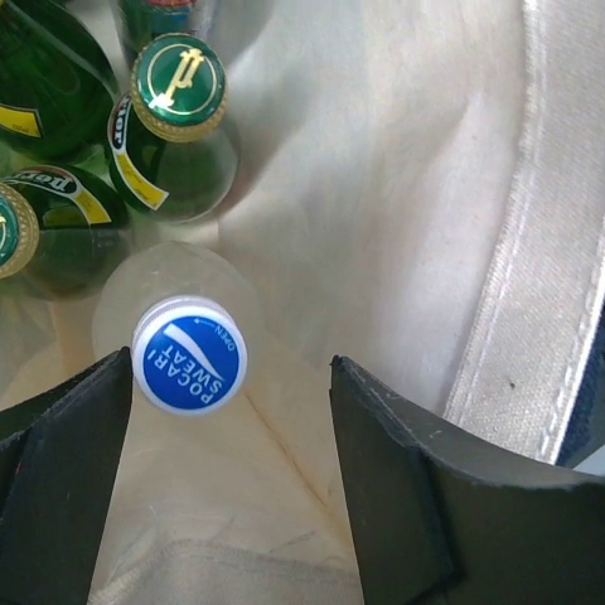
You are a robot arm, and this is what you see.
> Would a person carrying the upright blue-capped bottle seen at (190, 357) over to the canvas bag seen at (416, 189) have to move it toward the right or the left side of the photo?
right
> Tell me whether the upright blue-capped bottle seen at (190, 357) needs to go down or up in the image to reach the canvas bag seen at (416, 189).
up
